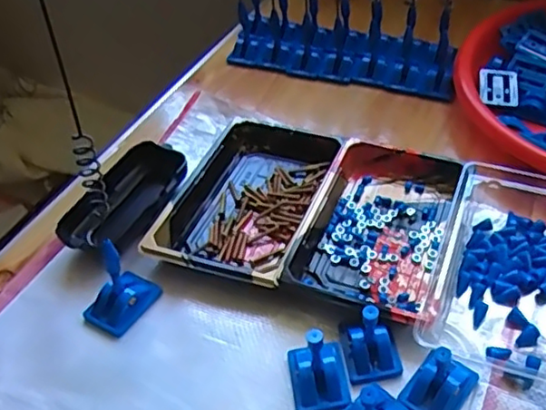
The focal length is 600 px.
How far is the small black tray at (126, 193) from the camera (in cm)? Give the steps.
Edges: (75, 248), (174, 150)
Physical size ≈ 10.9 cm
Size in pixels = sqrt((174 - 75)^2 + (248 - 150)^2) = 139 px
Depth = focal length * physical size / size in pixels = 600 * 10.9 / 139 = 47.1 cm
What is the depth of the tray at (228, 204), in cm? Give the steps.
Edges: (274, 125), (204, 272)
Physical size ≈ 13.0 cm
Size in pixels = sqrt((274 - 204)^2 + (272 - 125)^2) = 163 px
Depth = focal length * physical size / size in pixels = 600 * 13.0 / 163 = 47.9 cm
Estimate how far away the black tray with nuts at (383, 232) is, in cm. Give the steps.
Edges: (395, 149), (344, 303)
Physical size ≈ 12.2 cm
Size in pixels = sqrt((395 - 344)^2 + (303 - 149)^2) = 162 px
Depth = focal length * physical size / size in pixels = 600 * 12.2 / 162 = 45.2 cm
